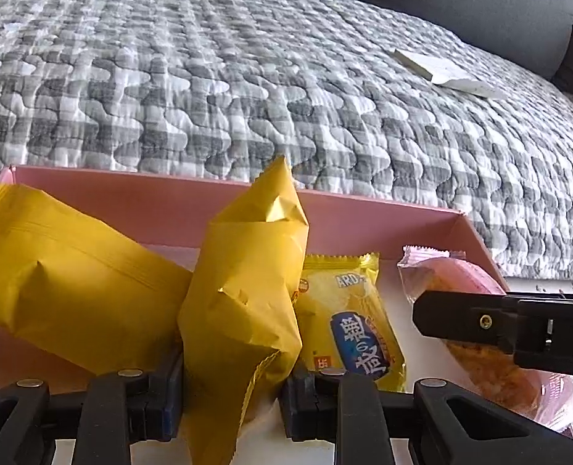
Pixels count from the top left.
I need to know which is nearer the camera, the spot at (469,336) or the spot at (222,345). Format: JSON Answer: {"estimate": "spot at (222,345)"}
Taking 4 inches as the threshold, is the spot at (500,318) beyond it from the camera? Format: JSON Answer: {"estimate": true}
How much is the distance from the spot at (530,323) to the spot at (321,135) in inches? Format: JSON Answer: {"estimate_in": 7.3}
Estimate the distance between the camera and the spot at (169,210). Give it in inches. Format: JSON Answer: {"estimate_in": 8.4}
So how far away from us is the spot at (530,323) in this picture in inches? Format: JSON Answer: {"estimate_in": 4.5}
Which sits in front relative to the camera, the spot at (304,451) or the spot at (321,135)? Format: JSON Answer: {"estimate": "spot at (304,451)"}
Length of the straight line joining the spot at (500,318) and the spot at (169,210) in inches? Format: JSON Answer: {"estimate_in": 6.0}
